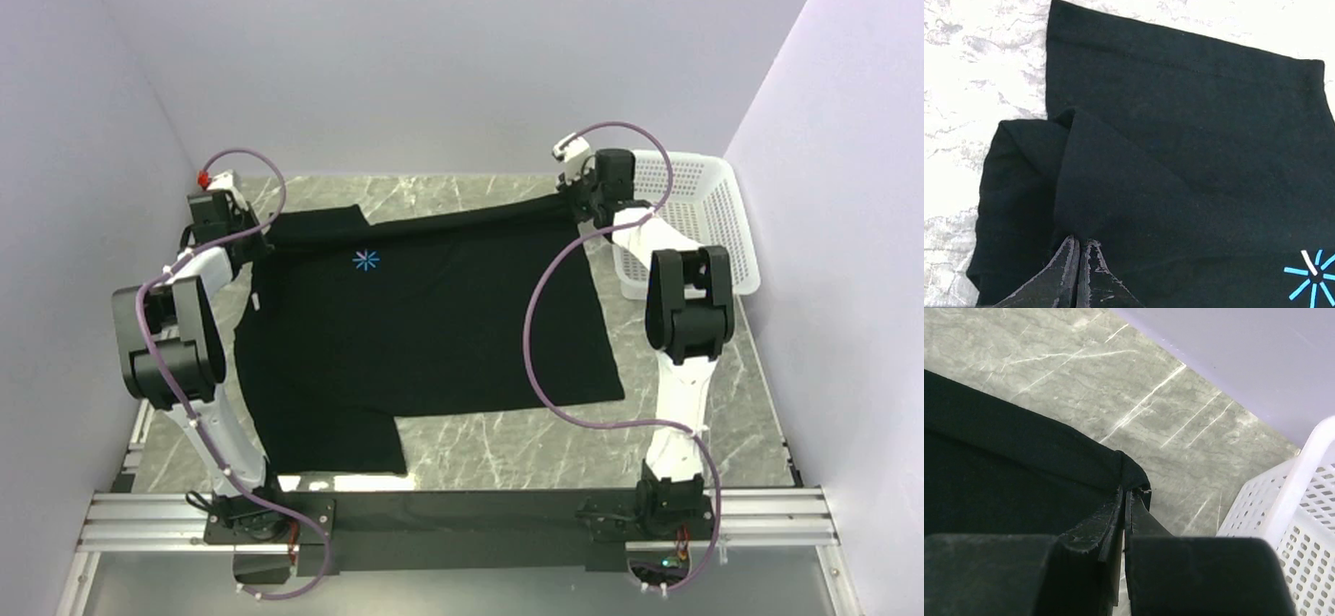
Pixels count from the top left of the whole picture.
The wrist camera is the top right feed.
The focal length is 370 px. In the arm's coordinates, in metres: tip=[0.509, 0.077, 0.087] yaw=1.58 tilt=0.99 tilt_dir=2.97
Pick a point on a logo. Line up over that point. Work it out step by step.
Logo: at (1314, 278)
Going straight down, the gripper lands at: (1057, 242)
Offset right in the image ≈ 0.181 m
Offset up in the image ≈ -0.025 m
Image right, in the arm's axes = (cos(yaw), sin(yaw)) = (cos(1.58), sin(1.58)) = (-0.009, 1.000)
Image up, in the arm's axes = (-sin(yaw), cos(yaw)) = (-1.000, -0.009)
Move = offset right * image right + offset up * image up = 0.181 * (-0.009, 1.000) + (-0.025) * (-1.000, -0.009) = (0.023, 0.181) m
New position = tip + move = (0.509, 0.077) + (0.023, 0.181) = (0.532, 0.258) m
Distance to move = sqrt(0.023^2 + 0.181^2) = 0.182 m
Lined up already (within 0.02 m)? 0.182 >= 0.02, so no
